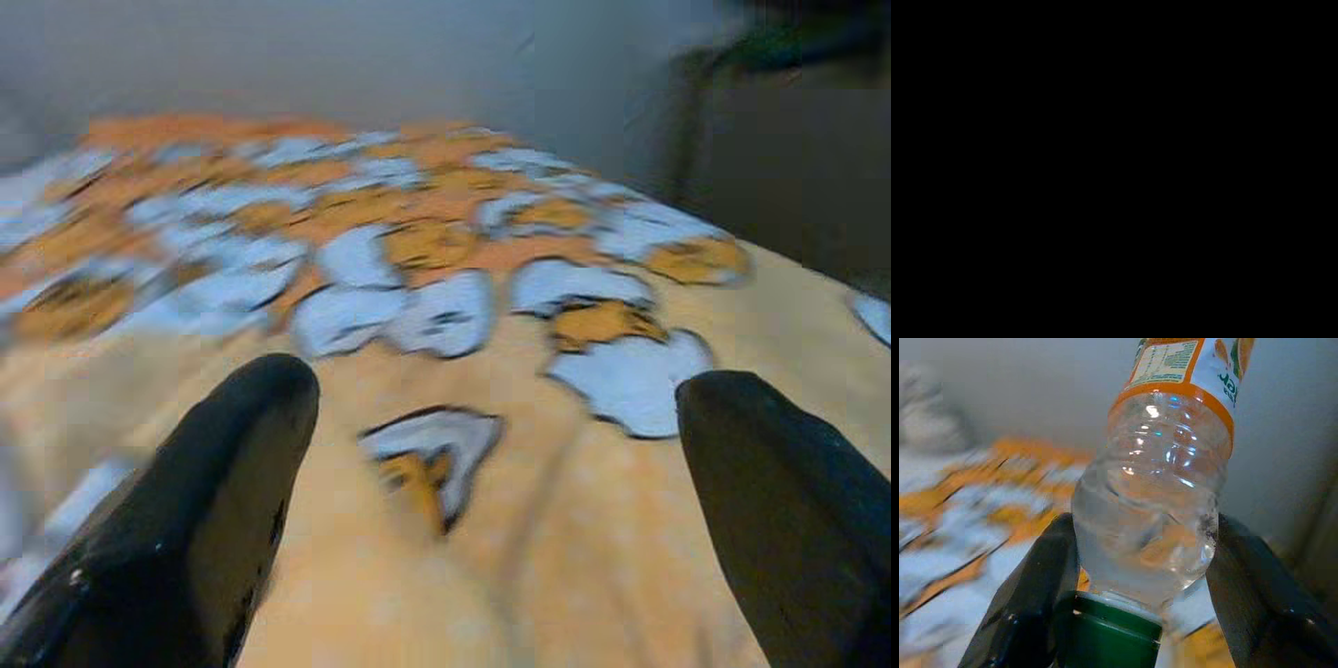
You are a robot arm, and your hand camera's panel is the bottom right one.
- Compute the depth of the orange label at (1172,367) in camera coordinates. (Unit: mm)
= 111
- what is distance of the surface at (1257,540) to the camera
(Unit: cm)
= 7.6
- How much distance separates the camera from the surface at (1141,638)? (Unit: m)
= 0.075
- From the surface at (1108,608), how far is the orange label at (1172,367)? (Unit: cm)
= 9.4
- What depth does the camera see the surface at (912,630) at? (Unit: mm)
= 315
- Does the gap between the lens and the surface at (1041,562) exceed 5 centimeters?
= Yes
